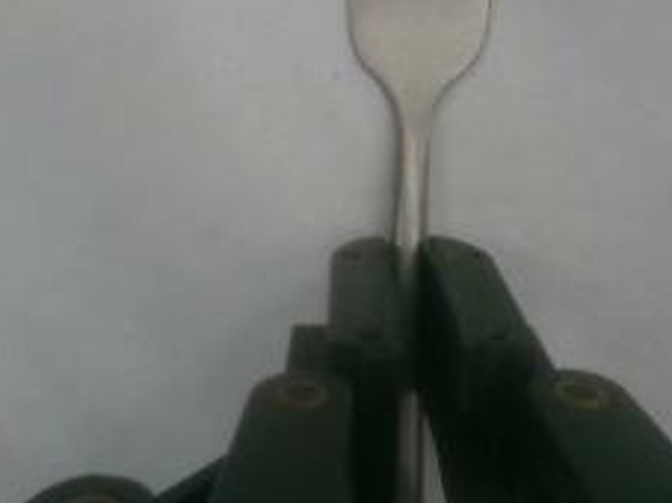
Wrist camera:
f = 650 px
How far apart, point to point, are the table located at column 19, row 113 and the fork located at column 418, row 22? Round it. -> 3 in.
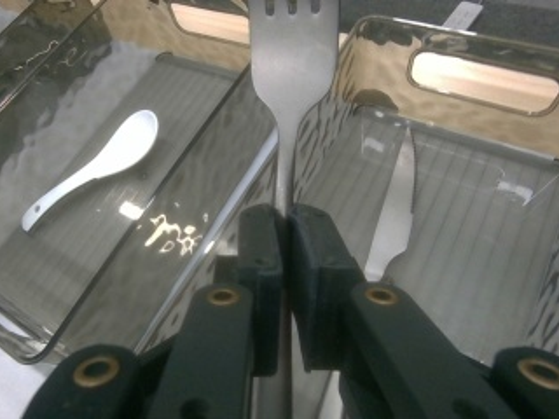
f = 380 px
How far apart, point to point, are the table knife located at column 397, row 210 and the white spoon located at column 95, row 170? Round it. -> 9 in.
